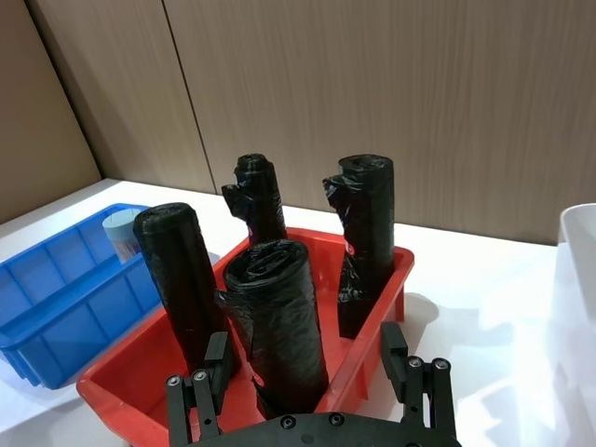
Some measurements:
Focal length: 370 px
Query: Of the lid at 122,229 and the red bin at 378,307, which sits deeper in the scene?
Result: The lid
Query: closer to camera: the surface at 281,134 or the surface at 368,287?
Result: The surface at 368,287
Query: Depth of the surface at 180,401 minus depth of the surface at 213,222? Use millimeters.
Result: -495 mm
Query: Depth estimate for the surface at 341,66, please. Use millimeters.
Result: 461 mm
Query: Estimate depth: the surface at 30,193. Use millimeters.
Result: 788 mm
